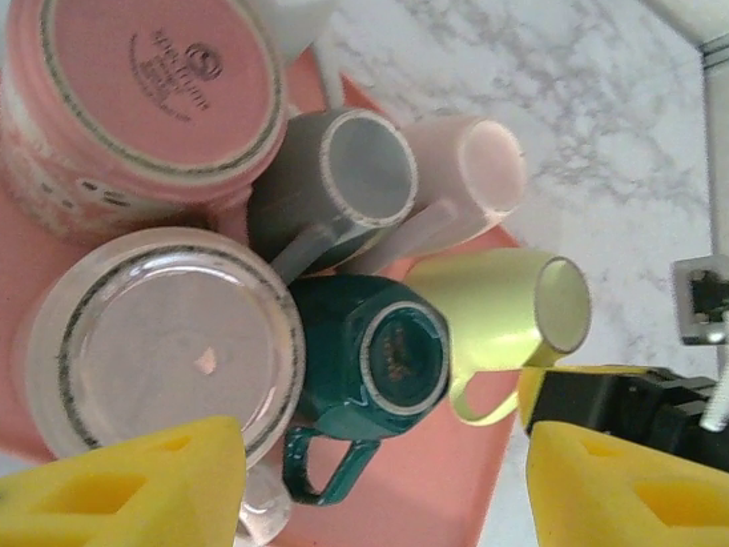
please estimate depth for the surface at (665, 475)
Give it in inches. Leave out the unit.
2.7
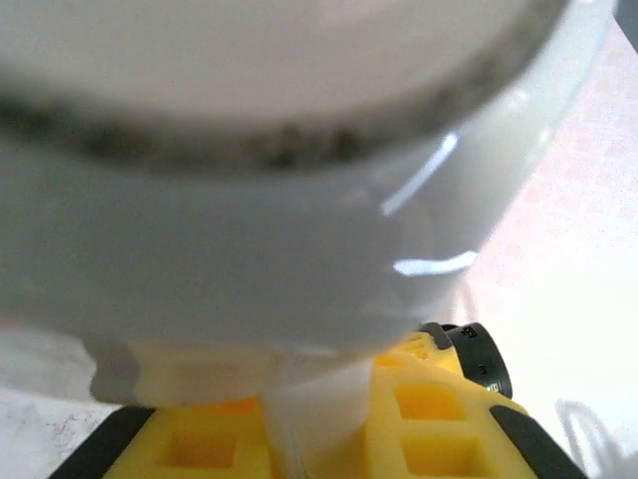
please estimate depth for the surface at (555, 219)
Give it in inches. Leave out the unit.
25.6
